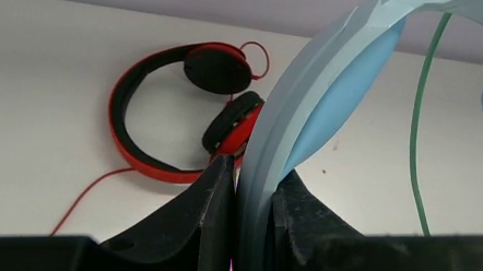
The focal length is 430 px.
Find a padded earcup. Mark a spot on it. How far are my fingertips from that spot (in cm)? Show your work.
Where the fingertips would meet: pixel (252, 164), depth ≈ 14.9 cm
Padded earcup: pixel (234, 122), depth ≈ 46.9 cm
Ahead = object depth - fingertip depth = 46.9 - 14.9 = 32.0 cm
Right of the fingertips ≈ -3.3 cm
Down from the fingertips ≈ -1.0 cm
Total distance = √(ahead² + right² + down²) = √(32.0² + (-3.3)² + (-1.0)²) = 32.2 cm
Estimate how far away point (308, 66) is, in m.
0.119
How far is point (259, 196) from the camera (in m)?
0.114
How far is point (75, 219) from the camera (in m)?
0.440
